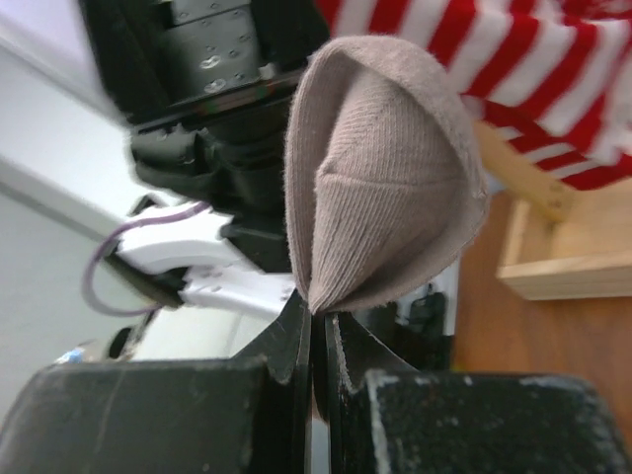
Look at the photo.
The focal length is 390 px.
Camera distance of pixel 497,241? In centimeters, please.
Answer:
52.4cm
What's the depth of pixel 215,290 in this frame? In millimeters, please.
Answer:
475mm
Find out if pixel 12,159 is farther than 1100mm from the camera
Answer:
yep
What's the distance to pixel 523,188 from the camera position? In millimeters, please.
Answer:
419mm
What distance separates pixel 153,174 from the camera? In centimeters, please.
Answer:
26.9cm
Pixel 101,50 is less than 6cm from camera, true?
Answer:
nope
